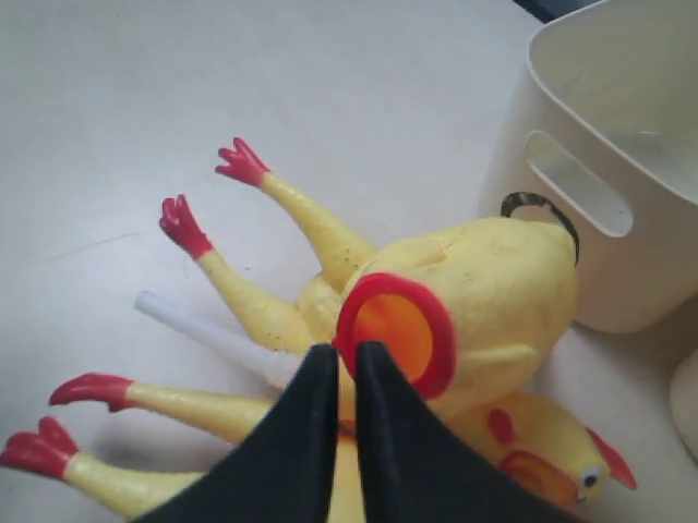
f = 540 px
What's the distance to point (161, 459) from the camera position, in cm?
30.7 centimetres
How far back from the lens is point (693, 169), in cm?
48.1 centimetres
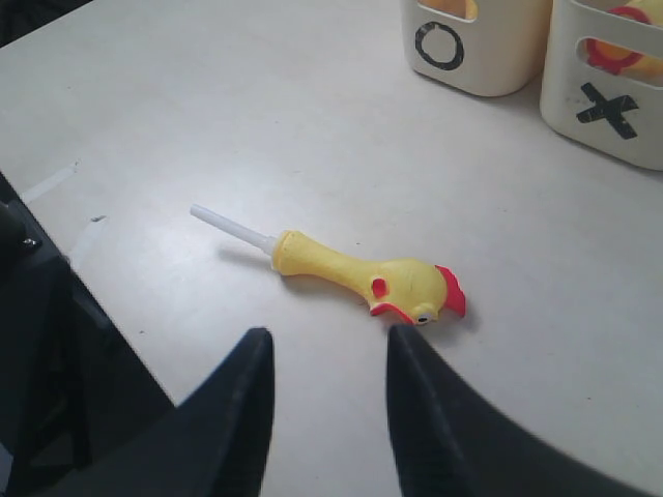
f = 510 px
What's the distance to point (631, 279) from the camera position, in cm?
41.0 centimetres
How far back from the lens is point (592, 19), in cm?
40.5 centimetres
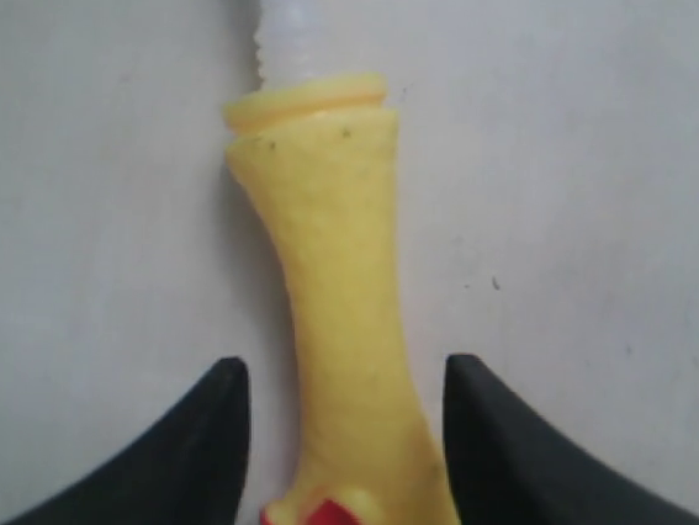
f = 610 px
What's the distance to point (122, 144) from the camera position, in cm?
15.6 centimetres
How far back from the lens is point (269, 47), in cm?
13.3 centimetres
